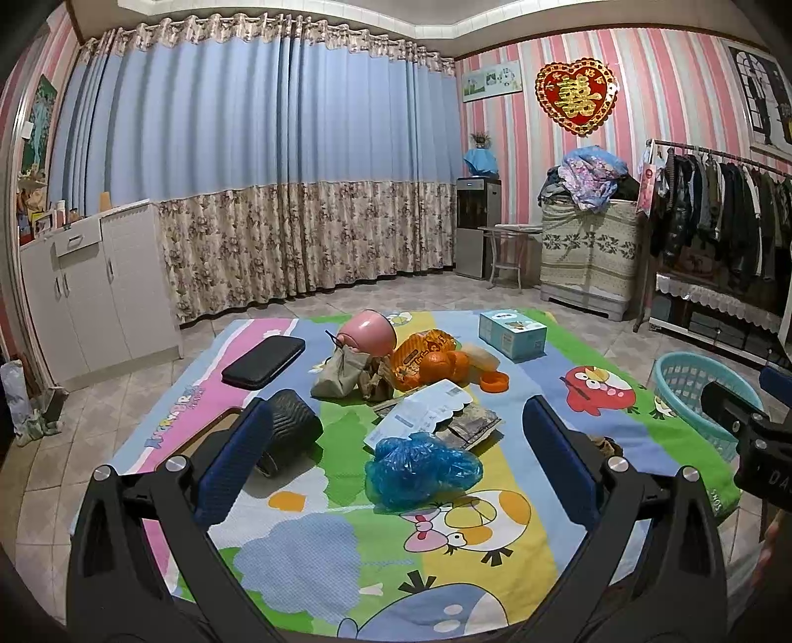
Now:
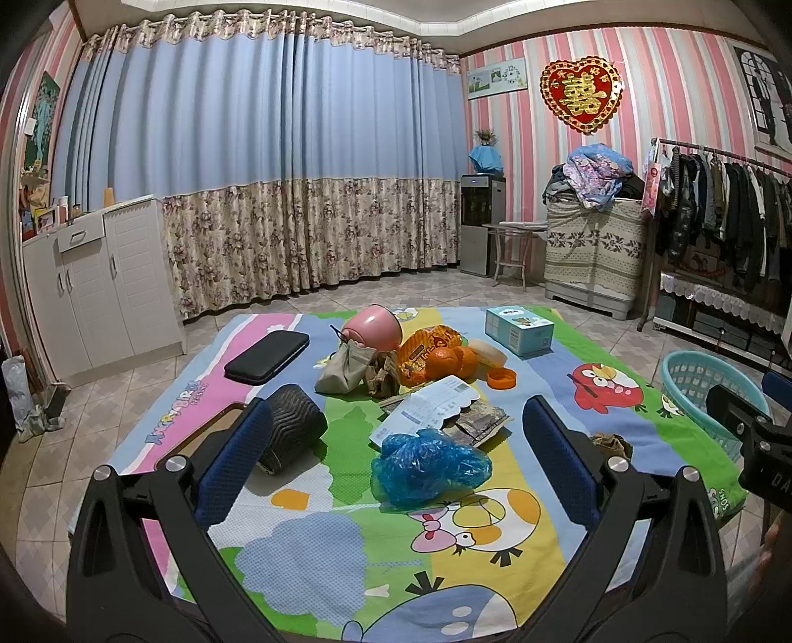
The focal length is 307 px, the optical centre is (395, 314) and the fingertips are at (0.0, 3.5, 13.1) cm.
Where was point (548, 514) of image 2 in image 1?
[538, 514]
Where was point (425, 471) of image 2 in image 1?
[417, 473]
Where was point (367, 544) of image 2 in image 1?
[360, 544]
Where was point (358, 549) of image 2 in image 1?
[351, 549]
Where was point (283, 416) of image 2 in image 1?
[279, 420]
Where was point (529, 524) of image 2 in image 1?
[520, 525]
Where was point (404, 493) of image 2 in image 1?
[397, 494]
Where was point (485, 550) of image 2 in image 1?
[476, 550]
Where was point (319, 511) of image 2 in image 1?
[314, 512]
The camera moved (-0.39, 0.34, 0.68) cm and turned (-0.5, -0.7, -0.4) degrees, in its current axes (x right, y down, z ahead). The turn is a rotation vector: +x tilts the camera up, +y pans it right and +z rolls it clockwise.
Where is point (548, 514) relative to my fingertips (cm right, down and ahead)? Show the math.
Match in image 1: (538, 514)
Lens distortion: too large to triangulate
Depth by eye ≈ 18.0 cm
Right of the camera ≈ 11.9 cm
Down from the camera ≈ 15.6 cm
From the fingertips = (right, down, depth) − fingertips = (11.9, 15.6, 18.0) − (0.0, 3.5, 13.1) = (11.9, 12.1, 4.9) cm
Between the fingers? no
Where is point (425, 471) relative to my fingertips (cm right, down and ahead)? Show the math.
Match in image 1: (417, 473)
Lens distortion: too large to triangulate
Depth by eye ≈ 20.0 cm
Right of the camera ≈ 2.1 cm
Down from the camera ≈ 11.3 cm
From the fingertips = (right, down, depth) − fingertips = (2.1, 11.3, 20.0) − (0.0, 3.5, 13.1) = (2.1, 7.8, 6.9) cm
Between the fingers? no
